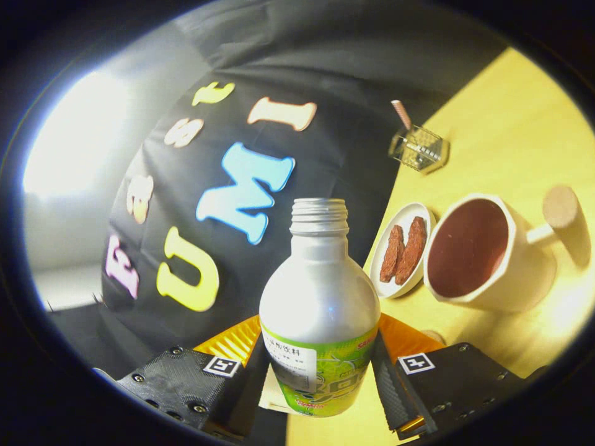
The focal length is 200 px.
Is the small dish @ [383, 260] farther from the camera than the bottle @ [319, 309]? yes
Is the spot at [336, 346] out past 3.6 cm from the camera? yes
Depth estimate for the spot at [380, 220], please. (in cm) 60.3 cm
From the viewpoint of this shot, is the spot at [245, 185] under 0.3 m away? no
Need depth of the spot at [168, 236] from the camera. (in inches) 26.9 in
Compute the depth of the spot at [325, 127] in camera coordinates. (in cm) 66.5 cm
